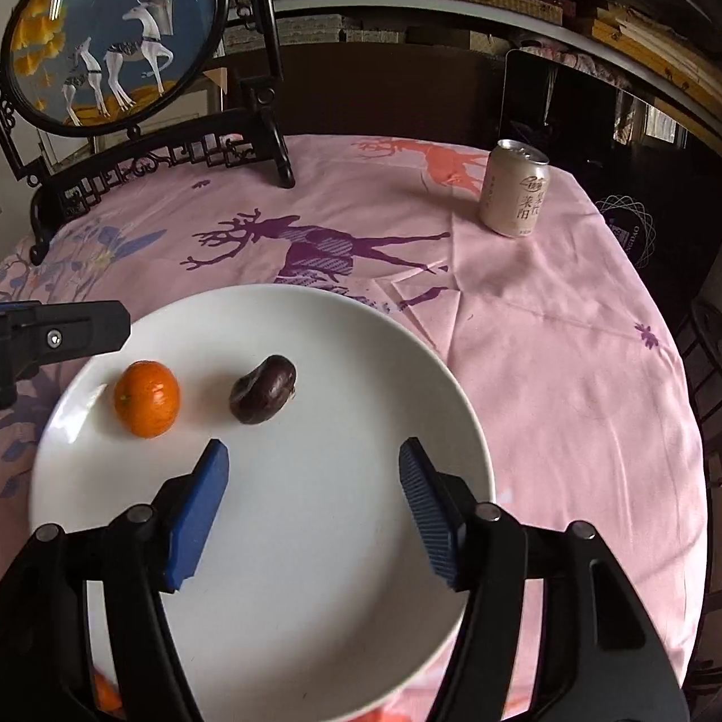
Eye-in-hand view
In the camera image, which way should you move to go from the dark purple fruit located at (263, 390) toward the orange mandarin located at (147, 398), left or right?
left
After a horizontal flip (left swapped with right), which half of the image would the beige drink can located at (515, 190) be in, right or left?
left
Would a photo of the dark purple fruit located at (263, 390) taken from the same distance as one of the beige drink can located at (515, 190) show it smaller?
yes
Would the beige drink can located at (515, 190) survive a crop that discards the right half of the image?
no
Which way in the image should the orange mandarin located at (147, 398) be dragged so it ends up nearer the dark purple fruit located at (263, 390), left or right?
right
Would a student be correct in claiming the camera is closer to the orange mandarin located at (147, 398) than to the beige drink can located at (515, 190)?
yes
